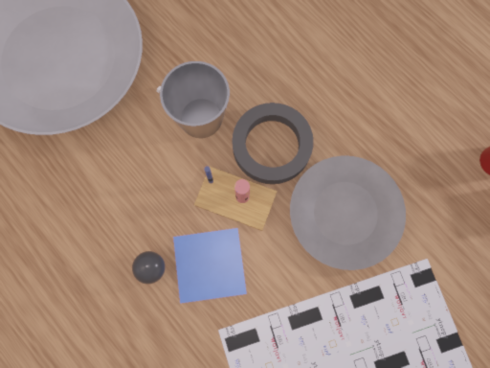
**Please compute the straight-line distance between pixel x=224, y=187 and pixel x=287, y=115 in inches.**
5 inches.

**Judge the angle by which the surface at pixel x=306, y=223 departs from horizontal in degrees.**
23 deg.

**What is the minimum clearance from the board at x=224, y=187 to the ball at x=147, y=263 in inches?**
3 inches.

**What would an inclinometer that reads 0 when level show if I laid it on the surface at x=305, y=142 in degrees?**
1 deg.

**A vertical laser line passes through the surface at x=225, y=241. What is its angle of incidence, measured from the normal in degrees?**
0 deg.

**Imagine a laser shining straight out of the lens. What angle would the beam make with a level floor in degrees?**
77 deg.

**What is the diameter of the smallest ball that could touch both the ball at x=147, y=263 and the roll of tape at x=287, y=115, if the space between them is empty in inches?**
6 inches.

